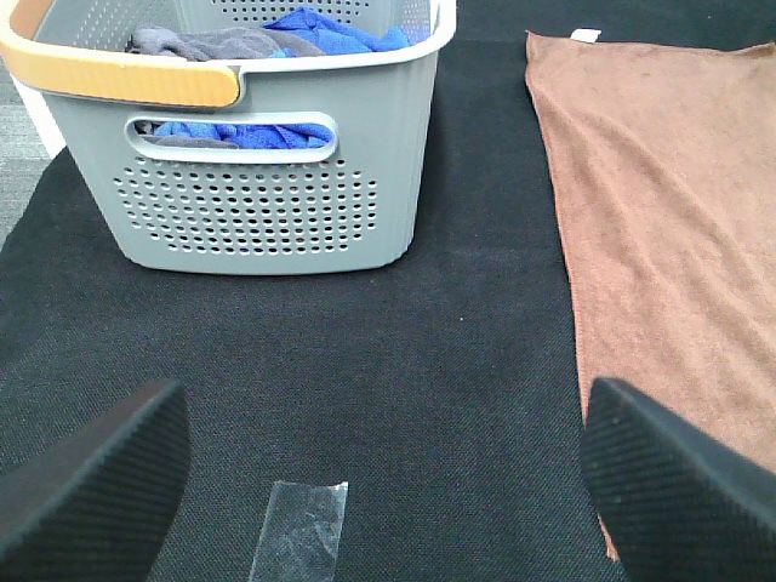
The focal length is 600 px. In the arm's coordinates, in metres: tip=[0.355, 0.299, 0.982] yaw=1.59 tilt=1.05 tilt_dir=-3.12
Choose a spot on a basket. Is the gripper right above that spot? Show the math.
Basket: at (260, 181)
Going straight down, the gripper lands: below the picture
Error right in the picture ≈ -0.076 m
Error up in the picture ≈ 0.228 m
Picture right, in the arm's axes = (cos(yaw), sin(yaw)) = (cos(1.59), sin(1.59)) = (-0.019, 1.000)
Picture up, in the arm's axes = (-sin(yaw), cos(yaw)) = (-1.000, -0.019)
Move = error right × picture right + error up × picture up = -0.076 × (-0.019, 1.000) + 0.228 × (-1.000, -0.019) = (-0.227, -0.080) m
New position = tip + move = (0.355, 0.299) + (-0.227, -0.080) = (0.128, 0.219) m
Length of the move = √((-0.227)² + (-0.080)²) = 0.241 m
Lined up (within 0.02 m)? 0.241 ≥ 0.02, so no
